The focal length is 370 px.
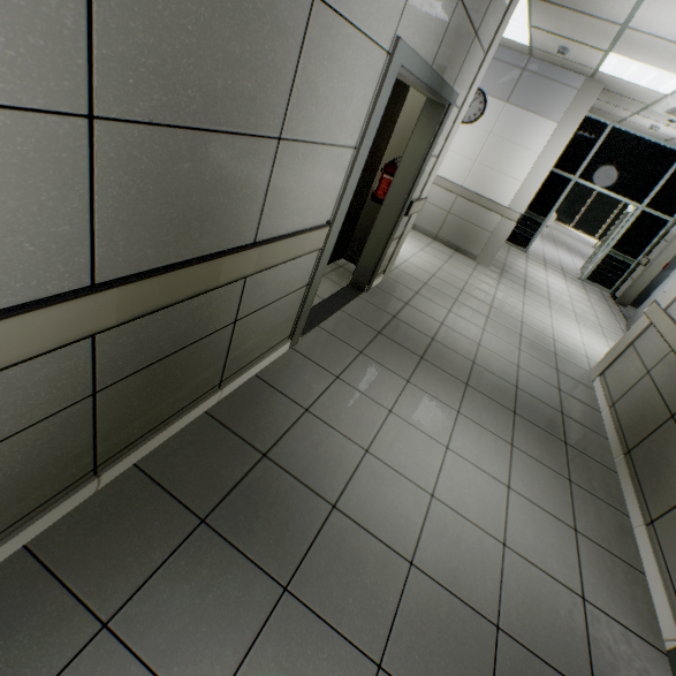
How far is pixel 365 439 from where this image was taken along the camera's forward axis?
261 centimetres

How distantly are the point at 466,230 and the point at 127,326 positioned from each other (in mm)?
7197

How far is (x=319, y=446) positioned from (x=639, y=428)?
308cm

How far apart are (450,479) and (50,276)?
2.51 metres

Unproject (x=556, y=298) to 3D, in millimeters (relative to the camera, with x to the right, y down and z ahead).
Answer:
(4372, -788, 7374)

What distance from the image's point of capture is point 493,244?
723 cm

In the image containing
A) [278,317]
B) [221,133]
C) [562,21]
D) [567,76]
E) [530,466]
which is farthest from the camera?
[567,76]

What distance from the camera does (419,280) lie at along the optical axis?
5.50 m

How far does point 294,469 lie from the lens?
222 cm

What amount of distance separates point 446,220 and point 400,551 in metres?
6.74

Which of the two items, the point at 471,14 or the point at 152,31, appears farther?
the point at 471,14

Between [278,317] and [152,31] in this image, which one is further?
[278,317]

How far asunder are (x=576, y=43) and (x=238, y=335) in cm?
563

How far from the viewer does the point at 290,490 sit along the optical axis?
210 cm

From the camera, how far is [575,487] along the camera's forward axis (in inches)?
118

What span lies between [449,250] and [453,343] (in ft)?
12.6

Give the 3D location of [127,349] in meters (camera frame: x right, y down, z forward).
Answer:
(-0.83, 0.04, 1.44)

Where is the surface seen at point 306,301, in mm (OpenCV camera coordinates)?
(-241, -287, 2839)

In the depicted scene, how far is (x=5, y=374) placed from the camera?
1.06 meters

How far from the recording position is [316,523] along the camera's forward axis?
6.57 ft

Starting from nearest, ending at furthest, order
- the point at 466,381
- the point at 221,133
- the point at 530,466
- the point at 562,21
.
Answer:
1. the point at 221,133
2. the point at 530,466
3. the point at 466,381
4. the point at 562,21

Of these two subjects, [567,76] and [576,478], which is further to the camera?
[567,76]

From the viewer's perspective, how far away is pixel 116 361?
56.1 inches
